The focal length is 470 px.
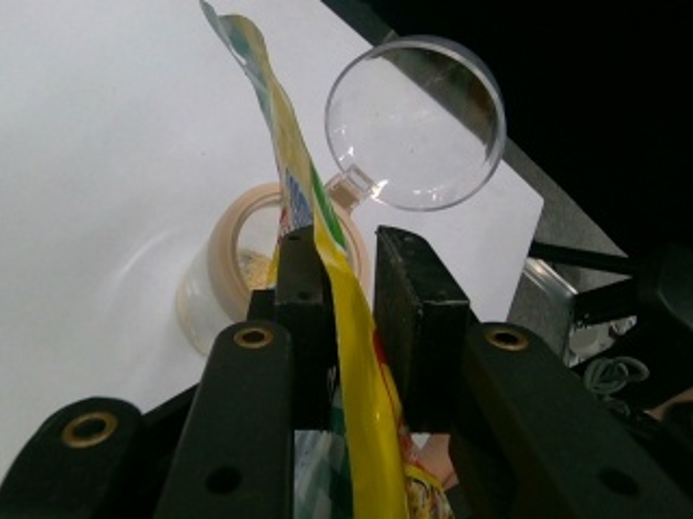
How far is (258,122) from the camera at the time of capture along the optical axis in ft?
1.152

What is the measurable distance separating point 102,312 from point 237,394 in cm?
22.8

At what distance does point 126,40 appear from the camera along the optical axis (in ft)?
1.044

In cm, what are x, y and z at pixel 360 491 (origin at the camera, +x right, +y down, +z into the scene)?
(0.2, 3.8, 7.6)

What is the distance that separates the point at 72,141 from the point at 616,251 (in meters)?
1.612

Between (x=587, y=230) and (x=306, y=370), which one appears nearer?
(x=306, y=370)

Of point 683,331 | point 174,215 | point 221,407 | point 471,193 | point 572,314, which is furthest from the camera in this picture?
point 572,314

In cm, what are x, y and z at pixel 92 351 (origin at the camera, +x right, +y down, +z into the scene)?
(-13.9, 5.1, 24.5)

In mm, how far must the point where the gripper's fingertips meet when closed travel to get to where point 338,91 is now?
121

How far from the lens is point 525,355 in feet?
0.242

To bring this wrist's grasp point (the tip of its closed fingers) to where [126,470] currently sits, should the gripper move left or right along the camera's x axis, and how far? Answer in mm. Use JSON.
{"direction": "left", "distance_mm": 26}

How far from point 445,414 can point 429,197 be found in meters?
0.153

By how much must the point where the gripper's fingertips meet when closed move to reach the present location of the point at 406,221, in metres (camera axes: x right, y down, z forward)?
(0.049, -0.033, 0.283)

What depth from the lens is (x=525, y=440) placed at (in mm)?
57

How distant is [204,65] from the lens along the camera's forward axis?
0.344 metres

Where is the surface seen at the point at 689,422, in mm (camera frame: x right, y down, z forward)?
(47, 22, 68)

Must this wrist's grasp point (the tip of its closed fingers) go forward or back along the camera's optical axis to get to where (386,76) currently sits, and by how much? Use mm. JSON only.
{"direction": "forward", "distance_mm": 89}

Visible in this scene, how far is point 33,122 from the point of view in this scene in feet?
0.879

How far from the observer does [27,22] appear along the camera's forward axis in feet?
0.935

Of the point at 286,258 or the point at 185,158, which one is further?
the point at 185,158

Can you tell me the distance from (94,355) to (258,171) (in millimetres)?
166

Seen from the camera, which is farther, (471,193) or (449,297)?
(471,193)

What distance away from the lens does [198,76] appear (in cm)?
33.8

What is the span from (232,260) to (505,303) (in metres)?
0.287

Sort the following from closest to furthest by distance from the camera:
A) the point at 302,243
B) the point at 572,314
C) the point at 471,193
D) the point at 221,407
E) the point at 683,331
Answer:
the point at 221,407, the point at 302,243, the point at 471,193, the point at 683,331, the point at 572,314

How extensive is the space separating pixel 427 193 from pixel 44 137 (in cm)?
22.9

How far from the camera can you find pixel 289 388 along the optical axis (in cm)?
6.5
